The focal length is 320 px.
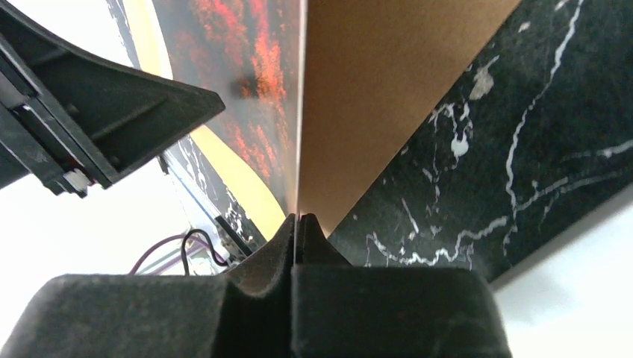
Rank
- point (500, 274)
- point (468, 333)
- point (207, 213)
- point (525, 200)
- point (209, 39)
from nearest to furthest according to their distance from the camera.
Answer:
point (468, 333) < point (525, 200) < point (500, 274) < point (209, 39) < point (207, 213)

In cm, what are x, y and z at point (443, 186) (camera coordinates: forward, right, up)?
(12.0, 4.7, -0.1)

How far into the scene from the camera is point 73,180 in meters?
0.152

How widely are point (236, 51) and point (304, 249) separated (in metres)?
0.133

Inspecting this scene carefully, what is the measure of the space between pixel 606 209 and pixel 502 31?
0.051 metres

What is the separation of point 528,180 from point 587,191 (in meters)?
0.014

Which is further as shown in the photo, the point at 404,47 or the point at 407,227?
the point at 407,227

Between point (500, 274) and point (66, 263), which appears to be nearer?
point (500, 274)

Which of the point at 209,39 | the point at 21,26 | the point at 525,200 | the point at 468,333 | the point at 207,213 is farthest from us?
the point at 207,213

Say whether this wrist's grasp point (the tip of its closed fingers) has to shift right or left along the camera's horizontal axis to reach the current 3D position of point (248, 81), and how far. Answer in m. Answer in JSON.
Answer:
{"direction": "left", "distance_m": 0.032}

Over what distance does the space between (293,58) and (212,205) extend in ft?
1.139

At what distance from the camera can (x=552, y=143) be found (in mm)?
84

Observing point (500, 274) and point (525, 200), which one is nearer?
point (525, 200)

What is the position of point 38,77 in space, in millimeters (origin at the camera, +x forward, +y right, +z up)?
(147, -128, 48)

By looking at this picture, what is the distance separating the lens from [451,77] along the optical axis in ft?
0.317

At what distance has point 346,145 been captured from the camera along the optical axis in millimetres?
147

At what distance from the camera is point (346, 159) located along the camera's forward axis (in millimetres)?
152

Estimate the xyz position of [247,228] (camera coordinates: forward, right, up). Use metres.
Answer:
(0.363, -0.078, -0.052)

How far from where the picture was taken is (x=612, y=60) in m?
0.068

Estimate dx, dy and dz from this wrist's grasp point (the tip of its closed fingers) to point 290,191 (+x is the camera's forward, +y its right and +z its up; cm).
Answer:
(6.7, -1.0, 1.2)

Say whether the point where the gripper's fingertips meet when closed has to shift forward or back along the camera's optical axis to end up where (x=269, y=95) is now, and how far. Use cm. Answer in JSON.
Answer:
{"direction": "forward", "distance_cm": 2.8}

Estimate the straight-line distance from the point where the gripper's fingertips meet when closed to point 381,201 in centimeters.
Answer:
3.9

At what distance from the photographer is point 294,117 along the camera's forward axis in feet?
0.552

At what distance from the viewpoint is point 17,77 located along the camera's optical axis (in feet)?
0.476

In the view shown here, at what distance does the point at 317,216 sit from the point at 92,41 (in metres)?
0.399

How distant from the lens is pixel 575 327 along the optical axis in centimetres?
9.3
